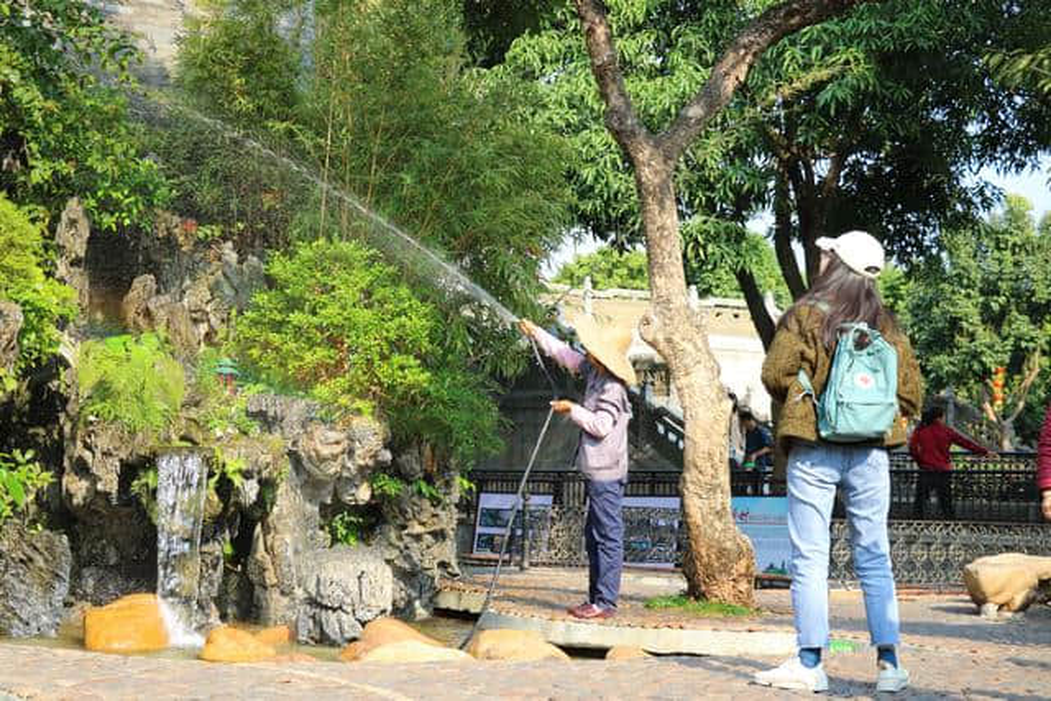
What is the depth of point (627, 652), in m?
10.781
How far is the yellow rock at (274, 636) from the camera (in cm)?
1335.9
